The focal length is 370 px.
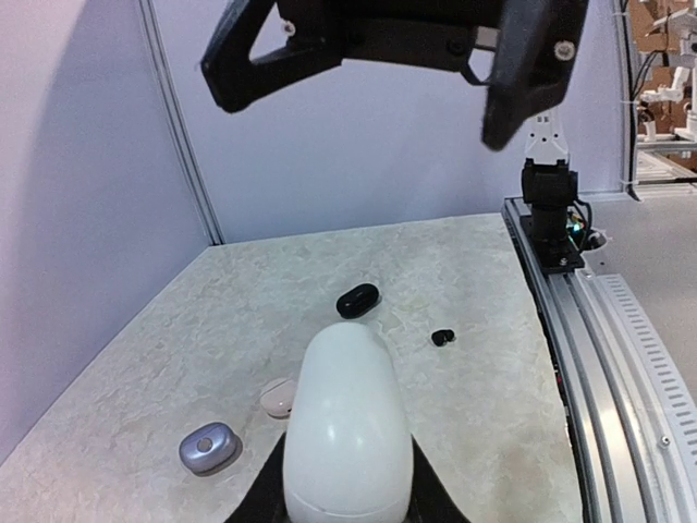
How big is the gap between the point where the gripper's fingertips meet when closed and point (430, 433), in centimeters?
25.8

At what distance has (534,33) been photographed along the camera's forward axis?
0.062m

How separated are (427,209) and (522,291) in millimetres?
377

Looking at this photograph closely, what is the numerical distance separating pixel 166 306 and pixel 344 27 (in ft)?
2.175

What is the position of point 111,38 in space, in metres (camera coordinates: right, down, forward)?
(-0.523, -0.486, 0.615)

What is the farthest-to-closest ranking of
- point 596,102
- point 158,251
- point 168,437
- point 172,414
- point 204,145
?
point 204,145 → point 158,251 → point 596,102 → point 172,414 → point 168,437

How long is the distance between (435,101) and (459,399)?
1.891 feet

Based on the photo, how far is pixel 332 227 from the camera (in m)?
0.884

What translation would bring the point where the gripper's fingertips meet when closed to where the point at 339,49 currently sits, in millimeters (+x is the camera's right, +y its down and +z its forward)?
(-3, -142, 52)

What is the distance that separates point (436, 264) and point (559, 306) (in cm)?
21.4

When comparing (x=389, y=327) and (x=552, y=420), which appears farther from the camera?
(x=389, y=327)

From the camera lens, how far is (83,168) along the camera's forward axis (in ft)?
1.880

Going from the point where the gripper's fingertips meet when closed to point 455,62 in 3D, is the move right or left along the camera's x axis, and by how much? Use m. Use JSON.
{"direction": "right", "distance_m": 0.044}

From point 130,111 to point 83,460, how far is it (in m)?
0.695

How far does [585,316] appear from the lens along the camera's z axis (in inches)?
15.29

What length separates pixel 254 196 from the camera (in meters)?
0.897

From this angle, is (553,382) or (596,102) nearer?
(553,382)

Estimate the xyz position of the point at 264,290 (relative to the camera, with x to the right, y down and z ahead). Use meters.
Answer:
(-0.143, 0.059, 0.638)

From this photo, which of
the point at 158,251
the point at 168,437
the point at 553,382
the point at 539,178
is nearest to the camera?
the point at 553,382

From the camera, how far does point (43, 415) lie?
0.416m

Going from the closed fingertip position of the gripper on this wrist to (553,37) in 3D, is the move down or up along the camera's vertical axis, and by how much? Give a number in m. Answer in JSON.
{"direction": "up", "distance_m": 0.121}

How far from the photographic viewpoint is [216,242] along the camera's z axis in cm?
97.2

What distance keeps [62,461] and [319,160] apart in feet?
2.443

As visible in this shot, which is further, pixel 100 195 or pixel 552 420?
pixel 100 195

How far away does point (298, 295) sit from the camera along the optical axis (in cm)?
59.2

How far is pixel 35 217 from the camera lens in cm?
47.1

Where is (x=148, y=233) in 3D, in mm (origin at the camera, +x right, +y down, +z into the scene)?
(-435, -50, 740)
